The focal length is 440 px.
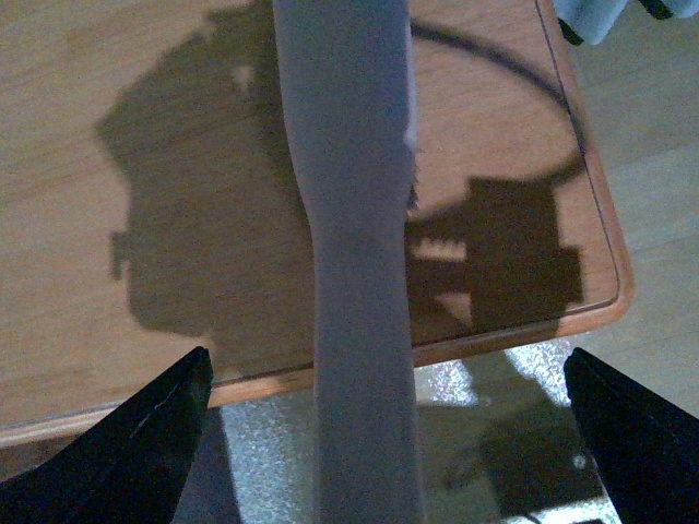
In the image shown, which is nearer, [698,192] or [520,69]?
[520,69]

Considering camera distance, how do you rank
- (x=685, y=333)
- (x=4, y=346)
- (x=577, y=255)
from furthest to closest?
(x=685, y=333) → (x=4, y=346) → (x=577, y=255)

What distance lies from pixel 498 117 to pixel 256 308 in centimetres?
12.1

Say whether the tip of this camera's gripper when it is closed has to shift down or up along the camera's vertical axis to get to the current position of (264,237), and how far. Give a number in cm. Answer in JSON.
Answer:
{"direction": "up", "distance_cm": 3.5}

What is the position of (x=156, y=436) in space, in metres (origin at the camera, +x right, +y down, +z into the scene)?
(-0.035, 0.031, 0.079)

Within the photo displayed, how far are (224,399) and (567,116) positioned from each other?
172 millimetres

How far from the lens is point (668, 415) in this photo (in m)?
0.076

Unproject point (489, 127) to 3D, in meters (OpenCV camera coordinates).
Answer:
(0.054, -0.054, 0.168)

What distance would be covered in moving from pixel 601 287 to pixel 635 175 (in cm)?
59.5

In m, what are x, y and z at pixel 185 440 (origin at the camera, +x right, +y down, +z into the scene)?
(-0.034, 0.036, 0.089)

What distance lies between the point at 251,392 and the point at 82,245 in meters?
0.101

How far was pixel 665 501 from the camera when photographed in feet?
0.240

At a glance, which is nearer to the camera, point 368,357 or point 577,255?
point 368,357

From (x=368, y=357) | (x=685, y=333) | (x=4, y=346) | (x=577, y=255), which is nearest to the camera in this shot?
(x=368, y=357)

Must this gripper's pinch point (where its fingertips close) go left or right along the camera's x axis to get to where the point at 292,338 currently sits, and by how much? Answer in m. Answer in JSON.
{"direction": "left", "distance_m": 0.030}

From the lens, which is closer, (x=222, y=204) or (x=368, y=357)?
(x=368, y=357)

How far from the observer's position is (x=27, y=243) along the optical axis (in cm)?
19.6

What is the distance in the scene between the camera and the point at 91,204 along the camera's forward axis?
193mm

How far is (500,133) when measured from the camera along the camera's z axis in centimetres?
16.7

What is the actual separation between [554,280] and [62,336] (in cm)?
20.4

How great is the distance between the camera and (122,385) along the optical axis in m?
0.182

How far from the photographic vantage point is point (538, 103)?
0.165 metres

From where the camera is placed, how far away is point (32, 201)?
198 millimetres

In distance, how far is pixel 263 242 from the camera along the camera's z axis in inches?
6.92

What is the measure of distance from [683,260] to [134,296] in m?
0.709

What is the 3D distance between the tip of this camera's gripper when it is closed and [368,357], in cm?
0.6

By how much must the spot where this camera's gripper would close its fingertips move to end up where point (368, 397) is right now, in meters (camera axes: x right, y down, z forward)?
(-0.003, 0.008, 0.002)
